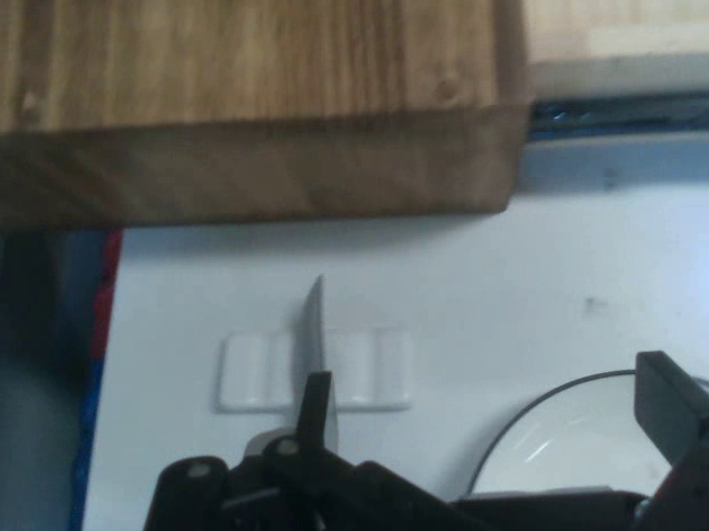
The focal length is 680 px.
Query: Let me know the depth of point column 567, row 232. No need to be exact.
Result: ~386 millimetres
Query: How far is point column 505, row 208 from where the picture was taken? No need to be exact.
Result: ~391 millimetres
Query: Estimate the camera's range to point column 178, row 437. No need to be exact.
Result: ~378 millimetres
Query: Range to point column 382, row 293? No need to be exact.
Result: ~388 millimetres
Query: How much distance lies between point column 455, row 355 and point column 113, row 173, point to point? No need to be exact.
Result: ~205 millimetres
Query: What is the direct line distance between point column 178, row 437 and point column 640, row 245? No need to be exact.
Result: ~276 millimetres
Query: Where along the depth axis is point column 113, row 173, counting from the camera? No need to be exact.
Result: ~353 millimetres
